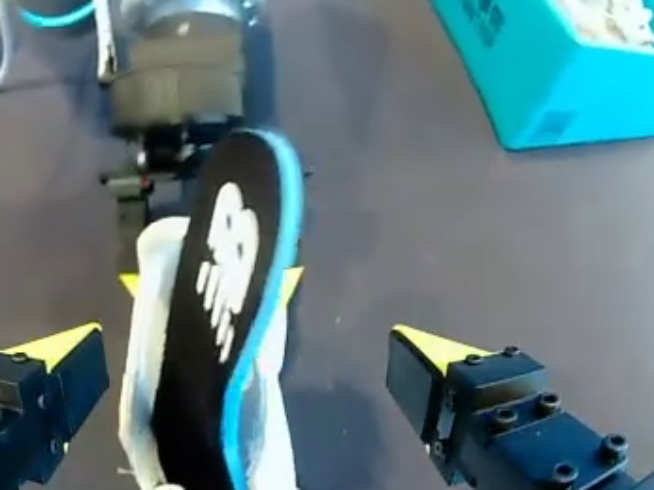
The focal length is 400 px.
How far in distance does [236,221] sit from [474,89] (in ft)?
1.090

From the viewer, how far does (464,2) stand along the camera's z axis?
1.102ft

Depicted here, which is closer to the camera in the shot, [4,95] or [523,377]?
[523,377]

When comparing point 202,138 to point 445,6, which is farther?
point 445,6

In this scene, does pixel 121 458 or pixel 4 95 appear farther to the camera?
pixel 4 95

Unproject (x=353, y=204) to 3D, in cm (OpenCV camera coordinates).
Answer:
(2.1, -3.2, 31.6)

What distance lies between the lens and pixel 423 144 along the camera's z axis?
0.339 meters

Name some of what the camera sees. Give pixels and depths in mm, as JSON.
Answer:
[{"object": "insole", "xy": [219, 310], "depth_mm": 136}]

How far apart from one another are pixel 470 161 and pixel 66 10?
1.213 feet

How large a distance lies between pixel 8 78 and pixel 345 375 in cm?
51.1

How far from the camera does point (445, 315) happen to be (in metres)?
0.290

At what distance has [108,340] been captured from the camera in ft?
0.871

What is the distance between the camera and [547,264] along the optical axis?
307mm

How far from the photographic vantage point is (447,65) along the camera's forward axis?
14.74 inches

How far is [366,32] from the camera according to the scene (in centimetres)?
38.4

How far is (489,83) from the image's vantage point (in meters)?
0.342

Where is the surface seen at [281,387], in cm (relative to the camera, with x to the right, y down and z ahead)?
(-2.8, 10.1, 26.6)

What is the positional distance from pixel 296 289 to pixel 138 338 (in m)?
0.129
